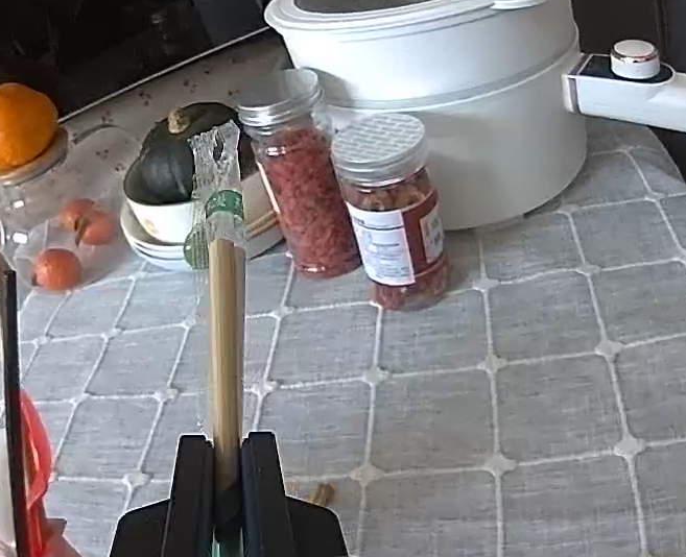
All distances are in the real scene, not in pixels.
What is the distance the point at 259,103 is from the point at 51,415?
0.27m

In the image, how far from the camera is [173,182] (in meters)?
0.49

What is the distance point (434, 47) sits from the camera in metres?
0.37

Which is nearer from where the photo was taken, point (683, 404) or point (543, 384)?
point (683, 404)

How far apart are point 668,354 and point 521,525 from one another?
0.14 metres

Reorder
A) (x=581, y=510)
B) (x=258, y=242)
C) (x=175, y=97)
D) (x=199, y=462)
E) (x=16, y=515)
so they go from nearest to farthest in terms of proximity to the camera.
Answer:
1. (x=199, y=462)
2. (x=16, y=515)
3. (x=581, y=510)
4. (x=258, y=242)
5. (x=175, y=97)

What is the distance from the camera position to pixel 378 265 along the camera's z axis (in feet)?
1.35

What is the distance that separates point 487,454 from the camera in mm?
332

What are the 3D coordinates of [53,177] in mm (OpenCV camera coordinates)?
(-251, -90, 519)

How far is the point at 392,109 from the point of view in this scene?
40.7 cm

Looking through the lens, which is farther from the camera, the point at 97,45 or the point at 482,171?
the point at 97,45

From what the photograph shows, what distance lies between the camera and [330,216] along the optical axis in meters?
0.45

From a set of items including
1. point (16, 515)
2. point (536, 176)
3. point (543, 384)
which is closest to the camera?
point (16, 515)

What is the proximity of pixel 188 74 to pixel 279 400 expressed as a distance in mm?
392

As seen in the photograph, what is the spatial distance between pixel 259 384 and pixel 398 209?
0.472 ft

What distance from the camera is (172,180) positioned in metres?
0.49

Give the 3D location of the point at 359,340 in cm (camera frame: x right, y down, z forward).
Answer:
(1.1, 4.1, 42.3)

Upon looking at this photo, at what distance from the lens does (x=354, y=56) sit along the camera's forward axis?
389mm

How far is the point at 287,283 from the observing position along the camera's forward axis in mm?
487

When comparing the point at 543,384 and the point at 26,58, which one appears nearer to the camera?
the point at 543,384

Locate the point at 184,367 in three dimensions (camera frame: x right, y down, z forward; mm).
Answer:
(-111, 63, 440)

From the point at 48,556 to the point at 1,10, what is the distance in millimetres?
500

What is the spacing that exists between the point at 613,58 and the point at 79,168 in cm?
44.8
